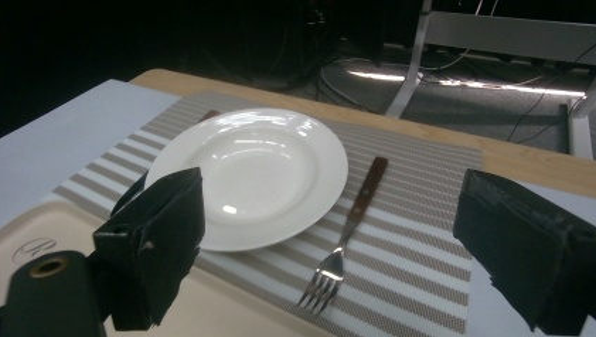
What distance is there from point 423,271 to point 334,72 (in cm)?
175.6

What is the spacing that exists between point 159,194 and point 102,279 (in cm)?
2.2

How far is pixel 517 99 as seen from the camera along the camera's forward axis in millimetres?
1543

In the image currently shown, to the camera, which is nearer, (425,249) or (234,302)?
(234,302)

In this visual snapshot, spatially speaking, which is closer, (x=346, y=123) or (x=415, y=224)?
(x=415, y=224)

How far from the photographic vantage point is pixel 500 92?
1.600 meters

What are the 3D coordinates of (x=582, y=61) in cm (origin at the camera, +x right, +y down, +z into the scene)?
(117.1, -44.0, 125.9)

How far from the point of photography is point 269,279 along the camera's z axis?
0.270 metres

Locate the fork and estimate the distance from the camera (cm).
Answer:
(346, 238), 29.3 cm

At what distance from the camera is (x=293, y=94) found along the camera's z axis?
1.720 meters

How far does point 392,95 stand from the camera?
5.432 feet

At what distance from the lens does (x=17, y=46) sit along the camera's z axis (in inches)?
30.04

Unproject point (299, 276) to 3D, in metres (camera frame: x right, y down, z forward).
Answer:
(0.001, 0.095, 0.270)

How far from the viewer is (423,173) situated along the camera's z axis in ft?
1.160

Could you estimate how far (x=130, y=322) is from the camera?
66 millimetres

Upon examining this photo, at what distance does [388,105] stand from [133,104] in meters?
1.332

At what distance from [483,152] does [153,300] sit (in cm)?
43.4

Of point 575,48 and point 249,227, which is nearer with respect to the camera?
point 249,227
